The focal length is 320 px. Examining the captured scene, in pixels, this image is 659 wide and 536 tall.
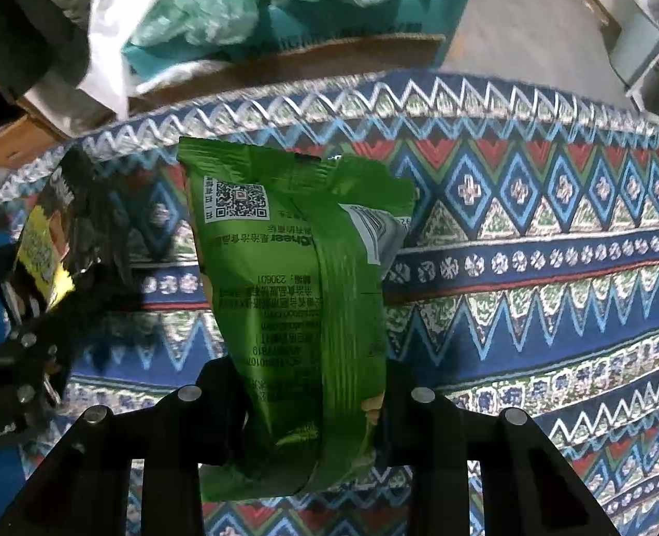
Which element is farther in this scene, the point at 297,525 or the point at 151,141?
the point at 151,141

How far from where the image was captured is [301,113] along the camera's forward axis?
6.17 inches

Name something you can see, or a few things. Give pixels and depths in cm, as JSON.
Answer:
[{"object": "green snack packet", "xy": [292, 293], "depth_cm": 7.8}]

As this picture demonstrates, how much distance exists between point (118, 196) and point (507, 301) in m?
0.242

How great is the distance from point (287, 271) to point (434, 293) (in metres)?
0.107

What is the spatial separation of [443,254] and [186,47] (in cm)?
26.6

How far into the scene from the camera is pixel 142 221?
0.554 ft

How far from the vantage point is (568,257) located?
0.511 ft

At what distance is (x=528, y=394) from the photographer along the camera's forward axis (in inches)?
5.87

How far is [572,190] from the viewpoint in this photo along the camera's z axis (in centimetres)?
15.5

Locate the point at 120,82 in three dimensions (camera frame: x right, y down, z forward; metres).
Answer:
(-0.206, -0.185, 0.229)

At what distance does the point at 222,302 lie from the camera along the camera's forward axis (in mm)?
76

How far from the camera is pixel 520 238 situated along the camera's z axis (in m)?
0.160

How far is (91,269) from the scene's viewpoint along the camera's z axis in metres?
0.106

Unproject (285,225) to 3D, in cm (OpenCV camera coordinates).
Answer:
(-1.1, -1.1, 7.9)

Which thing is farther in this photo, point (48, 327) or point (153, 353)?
point (153, 353)

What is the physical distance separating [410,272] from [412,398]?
0.299ft

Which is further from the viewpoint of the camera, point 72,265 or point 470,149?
point 470,149
